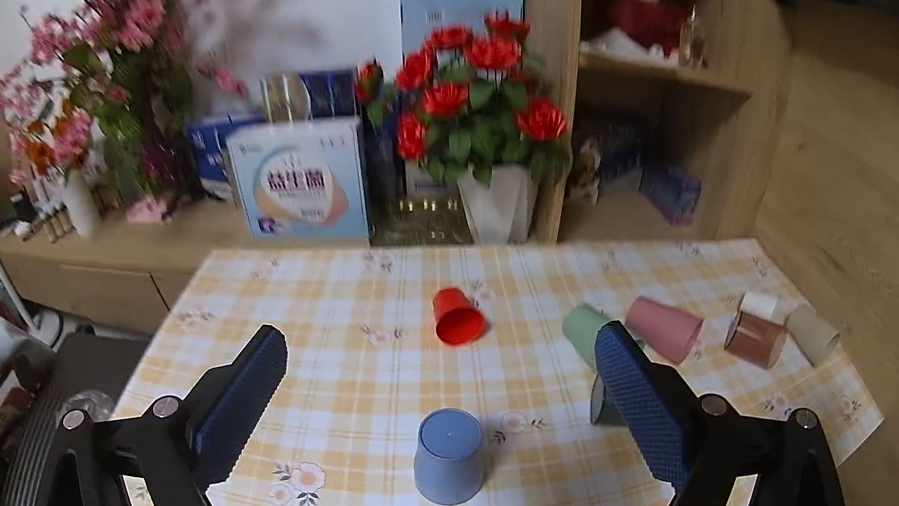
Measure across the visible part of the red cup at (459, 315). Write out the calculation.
Actual span: about 8.1 cm
Opposite edges: (456, 287), (462, 344)
Apparent span = sqrt((462 - 456)^2 + (344 - 287)^2) = 57 px
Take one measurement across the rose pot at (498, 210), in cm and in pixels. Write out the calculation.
Actual span: about 13.3 cm
Opposite edges: (464, 207), (535, 202)
Apparent span = sqrt((535 - 464)^2 + (207 - 202)^2) = 71 px
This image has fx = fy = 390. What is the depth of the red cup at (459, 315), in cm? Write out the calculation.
Depth = focal length * actual span / apparent span = 390 * 8.1 / 57 = 55.4 cm
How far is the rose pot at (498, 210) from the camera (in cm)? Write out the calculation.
Depth = focal length * actual span / apparent span = 390 * 13.3 / 71 = 73.1 cm
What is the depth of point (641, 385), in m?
0.08
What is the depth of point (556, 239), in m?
0.70
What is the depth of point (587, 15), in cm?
77.4
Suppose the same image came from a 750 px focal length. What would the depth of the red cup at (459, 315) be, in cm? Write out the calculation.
Depth = focal length * actual span / apparent span = 750 * 8.1 / 57 = 106.6 cm
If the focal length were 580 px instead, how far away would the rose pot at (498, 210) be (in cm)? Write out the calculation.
Depth = focal length * actual span / apparent span = 580 * 13.3 / 71 = 108.6 cm
